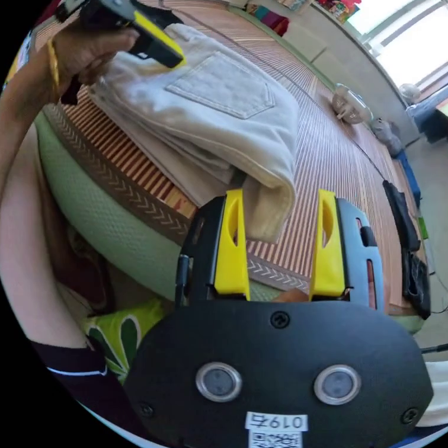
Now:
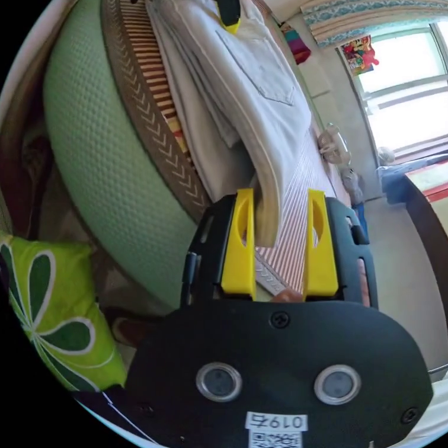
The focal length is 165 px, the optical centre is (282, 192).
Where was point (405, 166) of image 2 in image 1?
[433, 99]
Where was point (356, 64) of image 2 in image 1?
[339, 11]
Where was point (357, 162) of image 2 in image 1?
[383, 109]
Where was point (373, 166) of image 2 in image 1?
[401, 108]
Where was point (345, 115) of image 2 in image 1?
[350, 64]
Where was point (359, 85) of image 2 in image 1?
[352, 29]
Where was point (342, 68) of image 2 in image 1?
[327, 20]
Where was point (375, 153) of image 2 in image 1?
[398, 94]
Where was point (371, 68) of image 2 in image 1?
[356, 8]
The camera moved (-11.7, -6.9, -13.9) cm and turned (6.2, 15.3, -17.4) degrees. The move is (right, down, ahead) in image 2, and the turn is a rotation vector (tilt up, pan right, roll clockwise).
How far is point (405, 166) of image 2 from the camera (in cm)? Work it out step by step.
Match in image 1: (433, 99)
Lens distortion: too large to triangulate
Estimated depth ~ 229.3 cm
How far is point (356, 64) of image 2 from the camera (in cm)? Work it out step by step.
Match in image 1: (339, 11)
Lens distortion: too large to triangulate
Estimated depth ~ 215.8 cm
